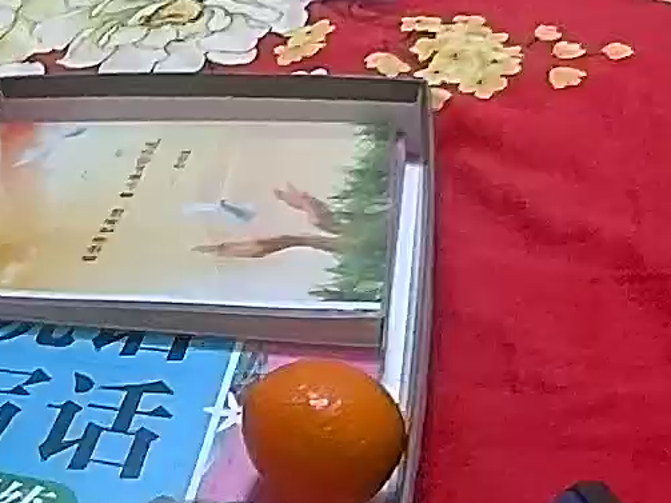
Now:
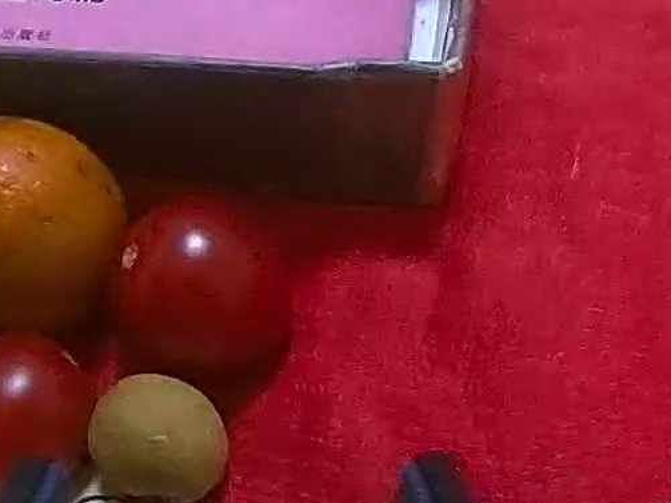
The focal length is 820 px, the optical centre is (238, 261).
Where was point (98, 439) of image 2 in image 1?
out of view
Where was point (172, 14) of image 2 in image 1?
out of view
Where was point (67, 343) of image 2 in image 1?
out of view
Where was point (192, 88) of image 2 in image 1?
out of view
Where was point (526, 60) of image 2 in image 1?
out of view
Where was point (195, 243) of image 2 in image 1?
out of view
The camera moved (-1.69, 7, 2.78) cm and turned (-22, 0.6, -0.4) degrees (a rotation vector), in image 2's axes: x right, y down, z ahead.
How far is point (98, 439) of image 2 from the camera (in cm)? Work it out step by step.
In image 1: out of view, so can't triangulate
Estimated depth ≈ 13.5 cm
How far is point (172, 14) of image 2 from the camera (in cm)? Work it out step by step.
In image 1: out of view, so can't triangulate
Estimated depth ≈ 18.9 cm
